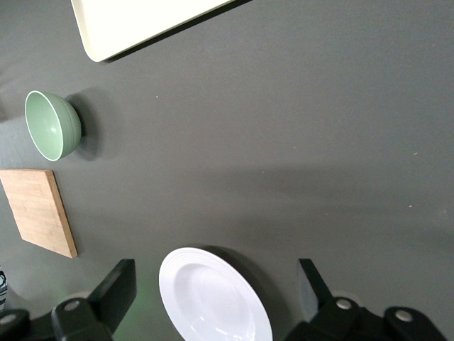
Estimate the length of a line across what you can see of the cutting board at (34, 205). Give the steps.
True size ≈ 24.0 cm
Opposite edges: (24, 170), (48, 249)
Apparent size = sqrt((48 - 24)^2 + (249 - 170)^2) = 83 px
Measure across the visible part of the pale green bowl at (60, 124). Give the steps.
True size ≈ 12.8 cm
Opposite edges: (36, 91), (68, 154)
Apparent size = sqrt((68 - 36)^2 + (154 - 91)^2) = 71 px
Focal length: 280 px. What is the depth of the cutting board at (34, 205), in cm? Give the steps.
Depth = focal length * true size / apparent size = 280 * 24.0 / 83 = 81.0 cm
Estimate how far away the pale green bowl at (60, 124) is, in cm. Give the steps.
Depth = focal length * true size / apparent size = 280 * 12.8 / 71 = 50.5 cm
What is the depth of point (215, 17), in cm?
33.0
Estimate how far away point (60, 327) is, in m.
0.093
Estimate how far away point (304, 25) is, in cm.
27.9
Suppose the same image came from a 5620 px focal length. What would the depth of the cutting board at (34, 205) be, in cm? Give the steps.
Depth = focal length * true size / apparent size = 5620 * 24.0 / 83 = 1625.1 cm
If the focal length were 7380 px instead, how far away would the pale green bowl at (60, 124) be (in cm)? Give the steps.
Depth = focal length * true size / apparent size = 7380 * 12.8 / 71 = 1330.5 cm
